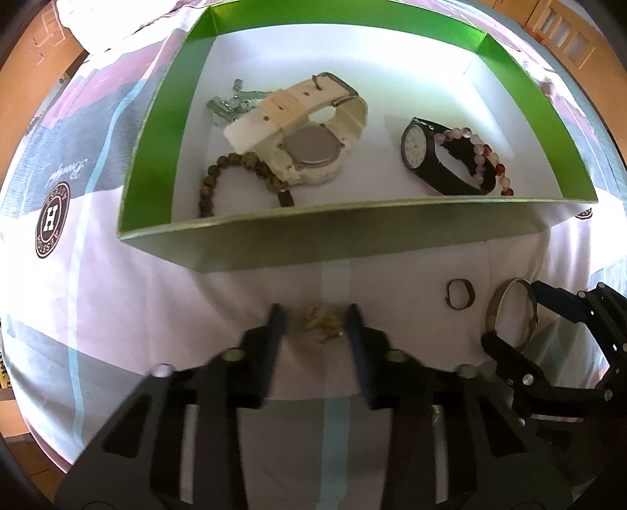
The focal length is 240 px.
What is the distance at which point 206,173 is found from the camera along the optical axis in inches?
5.51

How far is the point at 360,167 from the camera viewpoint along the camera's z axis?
5.68 inches

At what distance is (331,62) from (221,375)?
24.1 centimetres

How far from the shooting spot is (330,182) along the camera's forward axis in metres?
0.14

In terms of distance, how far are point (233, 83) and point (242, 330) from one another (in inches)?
7.50

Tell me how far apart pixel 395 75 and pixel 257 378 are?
247 mm

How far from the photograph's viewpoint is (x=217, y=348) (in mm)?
116

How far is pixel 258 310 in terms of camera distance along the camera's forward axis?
122 millimetres

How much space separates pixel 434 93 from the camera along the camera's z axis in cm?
16.9

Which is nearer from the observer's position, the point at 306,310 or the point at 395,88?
the point at 306,310

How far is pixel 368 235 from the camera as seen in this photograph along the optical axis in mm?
88

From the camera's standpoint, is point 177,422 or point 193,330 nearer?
point 177,422

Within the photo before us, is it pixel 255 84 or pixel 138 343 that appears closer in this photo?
pixel 138 343

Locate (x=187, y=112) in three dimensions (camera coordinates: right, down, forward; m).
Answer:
(-0.071, -0.077, 0.106)

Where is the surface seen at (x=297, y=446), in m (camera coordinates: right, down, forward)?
(-0.009, 0.112, 0.103)

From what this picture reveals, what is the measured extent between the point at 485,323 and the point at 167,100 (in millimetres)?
221

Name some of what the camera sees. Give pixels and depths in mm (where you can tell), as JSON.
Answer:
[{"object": "green box", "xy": [274, 235], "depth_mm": 75}, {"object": "white watch", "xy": [309, 130], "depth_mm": 130}, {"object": "pink bead bracelet", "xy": [489, 156]}, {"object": "brown bead bracelet", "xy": [234, 172]}, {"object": "black watch", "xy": [432, 157], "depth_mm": 120}]

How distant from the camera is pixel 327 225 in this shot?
7.2cm
